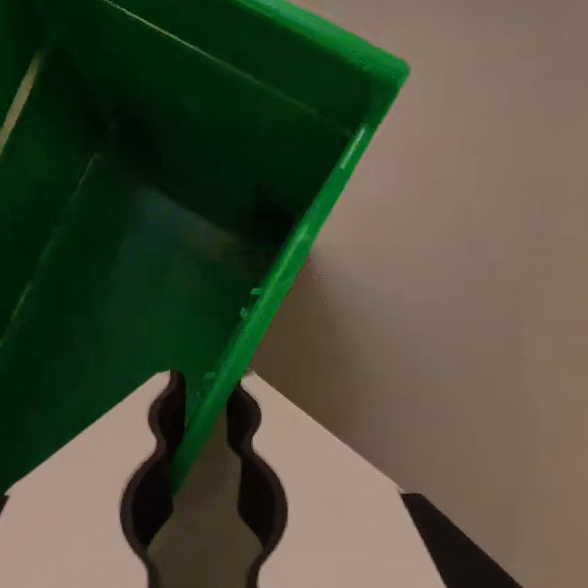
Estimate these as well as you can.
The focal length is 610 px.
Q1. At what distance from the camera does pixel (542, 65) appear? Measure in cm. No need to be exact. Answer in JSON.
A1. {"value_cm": 24}

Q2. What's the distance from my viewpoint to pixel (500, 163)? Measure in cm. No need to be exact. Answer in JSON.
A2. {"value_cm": 23}

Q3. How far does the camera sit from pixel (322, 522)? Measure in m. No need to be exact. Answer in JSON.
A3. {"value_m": 0.09}

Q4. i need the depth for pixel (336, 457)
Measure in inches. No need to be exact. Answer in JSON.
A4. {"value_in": 4}

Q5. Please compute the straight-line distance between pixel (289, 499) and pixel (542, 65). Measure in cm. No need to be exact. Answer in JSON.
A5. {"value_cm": 20}

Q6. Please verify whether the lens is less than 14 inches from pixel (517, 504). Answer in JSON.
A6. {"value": true}

